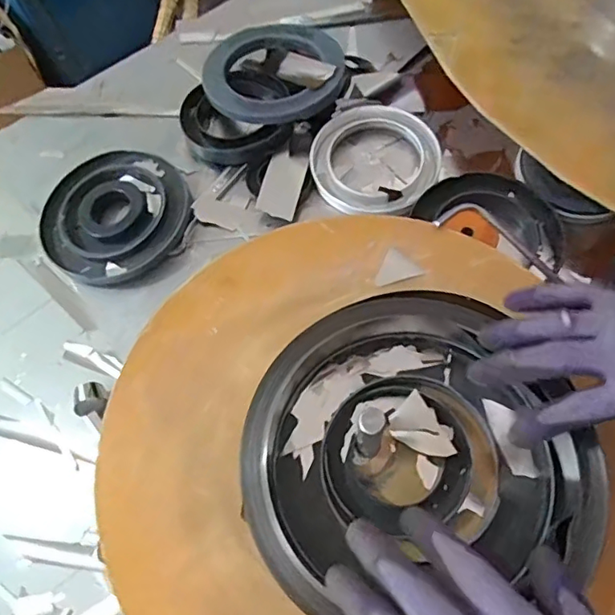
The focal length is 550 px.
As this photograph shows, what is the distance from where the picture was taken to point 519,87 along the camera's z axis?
536 millimetres

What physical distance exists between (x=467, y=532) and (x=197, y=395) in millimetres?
226

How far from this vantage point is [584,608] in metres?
0.267

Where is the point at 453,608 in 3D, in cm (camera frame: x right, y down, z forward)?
(7.1, 14.6, 26.7)

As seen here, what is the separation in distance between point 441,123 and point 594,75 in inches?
6.09

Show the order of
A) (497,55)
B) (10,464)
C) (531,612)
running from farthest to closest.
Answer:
1. (10,464)
2. (497,55)
3. (531,612)

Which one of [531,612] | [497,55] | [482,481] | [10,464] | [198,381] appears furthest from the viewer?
[10,464]

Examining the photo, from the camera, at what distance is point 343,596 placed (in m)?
0.289

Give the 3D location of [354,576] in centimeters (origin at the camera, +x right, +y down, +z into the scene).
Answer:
(2.5, 14.4, 29.4)

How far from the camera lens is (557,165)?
1.650 ft

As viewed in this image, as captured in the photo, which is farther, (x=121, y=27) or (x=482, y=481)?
(x=121, y=27)

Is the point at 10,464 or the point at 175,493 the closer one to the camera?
the point at 175,493

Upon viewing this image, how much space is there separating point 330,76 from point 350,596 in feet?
1.650

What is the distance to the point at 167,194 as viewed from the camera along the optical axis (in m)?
0.577

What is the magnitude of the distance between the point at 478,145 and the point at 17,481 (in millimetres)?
1178

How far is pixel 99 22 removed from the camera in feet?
4.802

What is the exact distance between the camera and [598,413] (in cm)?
33.1

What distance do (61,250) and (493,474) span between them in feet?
1.484

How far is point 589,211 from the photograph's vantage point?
1.725 feet

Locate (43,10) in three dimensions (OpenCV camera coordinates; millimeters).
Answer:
(-653, -734, 1362)

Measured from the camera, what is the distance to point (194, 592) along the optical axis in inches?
14.96

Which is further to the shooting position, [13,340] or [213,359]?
[13,340]

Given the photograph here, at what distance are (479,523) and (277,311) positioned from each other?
22.6 centimetres
